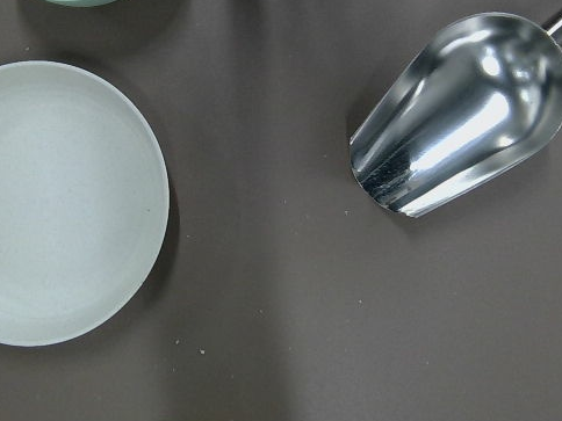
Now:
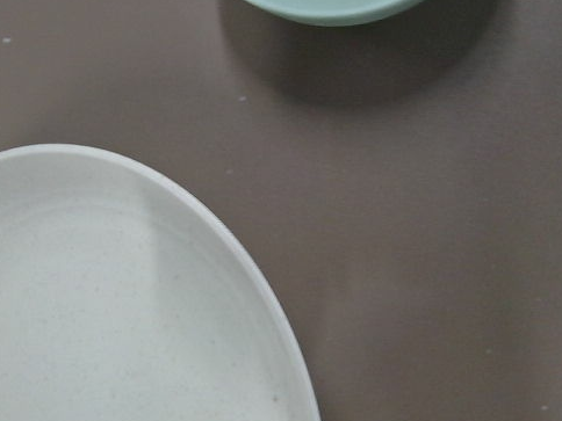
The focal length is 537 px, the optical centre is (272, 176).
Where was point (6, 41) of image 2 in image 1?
out of view
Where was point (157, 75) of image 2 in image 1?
out of view
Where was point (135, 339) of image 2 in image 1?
out of view
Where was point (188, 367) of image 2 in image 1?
out of view
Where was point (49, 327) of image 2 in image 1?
out of view
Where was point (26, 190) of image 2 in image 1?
out of view
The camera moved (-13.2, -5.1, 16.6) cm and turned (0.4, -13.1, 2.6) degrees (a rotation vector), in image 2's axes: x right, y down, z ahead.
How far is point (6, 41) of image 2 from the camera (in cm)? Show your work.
Same point in image 1: out of view, so can't triangulate
Depth by eye ≈ 34.8 cm
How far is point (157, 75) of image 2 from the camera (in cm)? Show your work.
Same point in image 1: out of view, so can't triangulate
Depth by eye ≈ 31.2 cm
